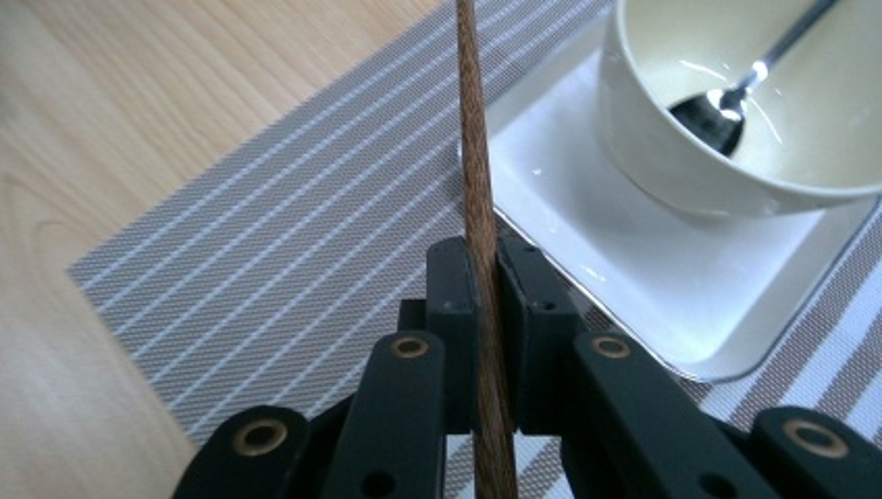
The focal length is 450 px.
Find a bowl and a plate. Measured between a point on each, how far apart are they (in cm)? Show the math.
Bowl: at (685, 46), depth ≈ 21.6 cm
Plate: at (699, 281), depth ≈ 19.8 cm
Gap across the image ≈ 11.2 cm
Depth gap = 21.6 − 19.8 = 1.8 cm
Distance = √(gap across the image² + depth gap²) = √(11.2² + 1.8²) = 11.3 cm
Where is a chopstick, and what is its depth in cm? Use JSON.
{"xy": [494, 443], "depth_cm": 7.8}
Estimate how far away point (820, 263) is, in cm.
19.0
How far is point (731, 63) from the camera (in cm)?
21.6
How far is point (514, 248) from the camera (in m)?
0.10
